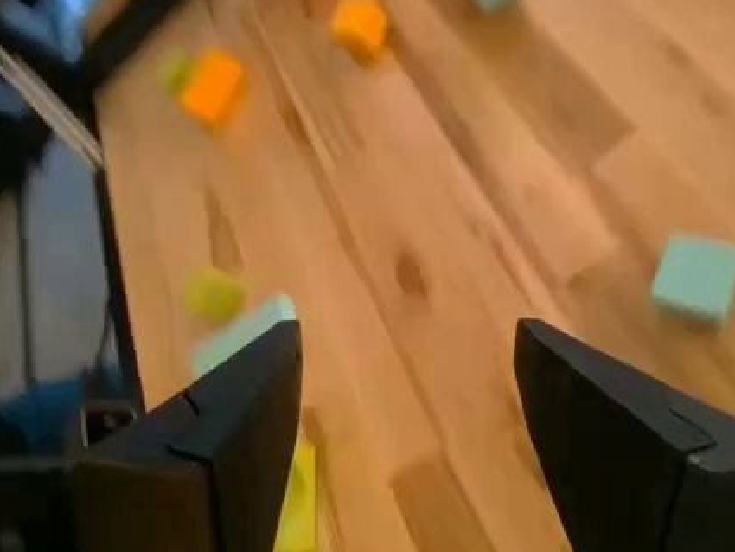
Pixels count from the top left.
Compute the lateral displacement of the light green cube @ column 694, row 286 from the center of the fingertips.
Right by 133 mm
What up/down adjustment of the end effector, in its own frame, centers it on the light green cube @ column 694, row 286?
Down by 45 mm
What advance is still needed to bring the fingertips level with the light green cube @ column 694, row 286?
Approx. 126 mm
